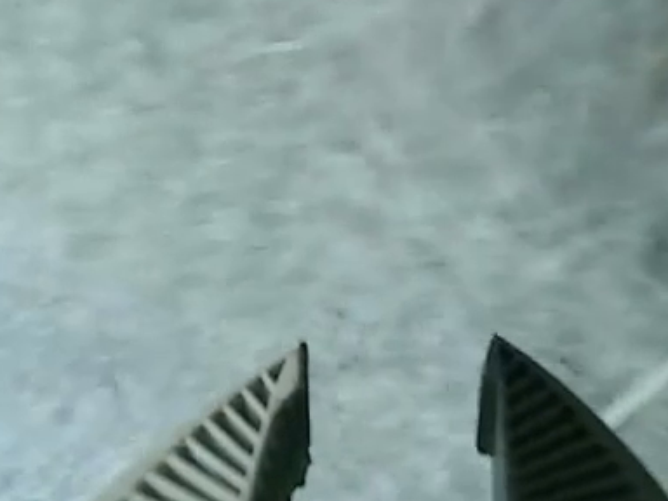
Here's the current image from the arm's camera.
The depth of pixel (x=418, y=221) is 23 cm.
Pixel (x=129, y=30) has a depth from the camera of 25 cm.
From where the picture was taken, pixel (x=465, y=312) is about 22 cm away.
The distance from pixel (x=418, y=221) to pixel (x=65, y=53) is 12 cm.
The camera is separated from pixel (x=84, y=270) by 25 cm.
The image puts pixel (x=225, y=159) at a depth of 24 cm.
